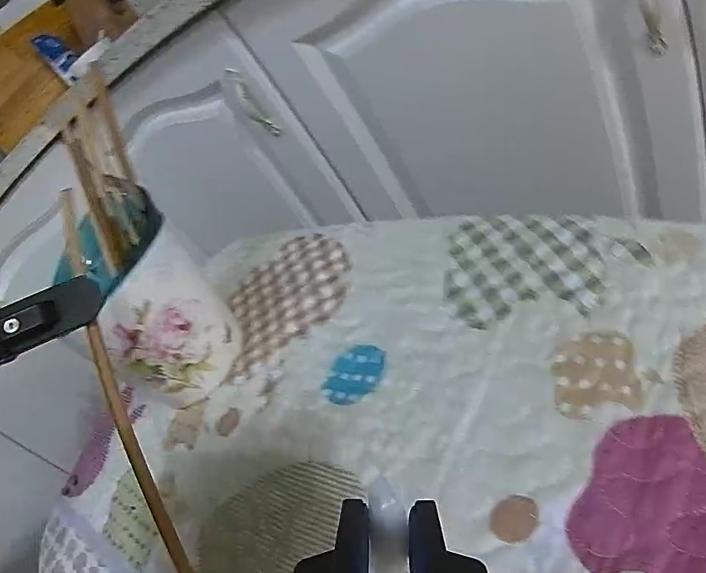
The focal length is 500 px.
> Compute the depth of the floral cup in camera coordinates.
31.8 cm
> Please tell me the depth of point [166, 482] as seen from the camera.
31.0 cm
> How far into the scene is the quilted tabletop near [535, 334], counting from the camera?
24.4 cm
